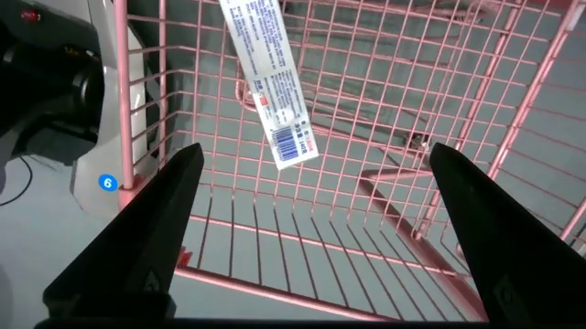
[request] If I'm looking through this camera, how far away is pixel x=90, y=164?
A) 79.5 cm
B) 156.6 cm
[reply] A) 79.5 cm
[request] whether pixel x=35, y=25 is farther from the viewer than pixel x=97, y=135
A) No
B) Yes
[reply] A) No
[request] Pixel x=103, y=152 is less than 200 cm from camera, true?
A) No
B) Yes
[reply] B) Yes
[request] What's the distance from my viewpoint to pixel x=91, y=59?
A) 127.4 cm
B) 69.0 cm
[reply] B) 69.0 cm
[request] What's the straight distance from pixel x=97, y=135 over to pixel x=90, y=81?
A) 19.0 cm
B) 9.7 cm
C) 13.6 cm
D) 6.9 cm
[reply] C) 13.6 cm
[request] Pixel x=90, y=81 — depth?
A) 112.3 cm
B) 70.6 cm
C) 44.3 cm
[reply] B) 70.6 cm
